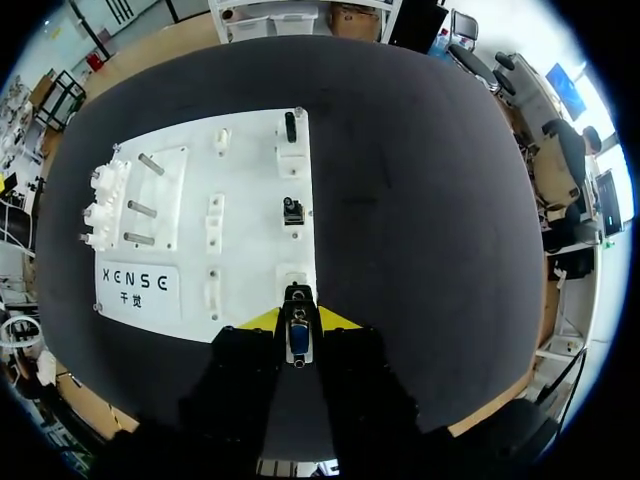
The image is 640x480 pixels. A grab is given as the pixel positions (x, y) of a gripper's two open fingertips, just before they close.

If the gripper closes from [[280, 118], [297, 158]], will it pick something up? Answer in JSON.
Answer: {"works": true}

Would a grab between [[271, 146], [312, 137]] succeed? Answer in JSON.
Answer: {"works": true}

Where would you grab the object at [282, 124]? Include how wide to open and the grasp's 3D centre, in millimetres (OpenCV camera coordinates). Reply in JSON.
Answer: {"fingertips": [[267, 144], [314, 138]], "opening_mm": 44, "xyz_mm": [-16, -86, 182]}

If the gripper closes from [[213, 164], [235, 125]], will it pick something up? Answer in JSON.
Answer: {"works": true}

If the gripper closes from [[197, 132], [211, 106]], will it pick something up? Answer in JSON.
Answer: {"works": false, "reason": "misses"}

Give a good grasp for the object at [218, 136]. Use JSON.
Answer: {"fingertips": [[210, 142], [237, 145]]}

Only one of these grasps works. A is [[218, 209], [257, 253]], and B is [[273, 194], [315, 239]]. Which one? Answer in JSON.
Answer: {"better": "B", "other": "misses"}

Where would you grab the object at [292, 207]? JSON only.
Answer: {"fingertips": [[271, 217], [316, 214]]}

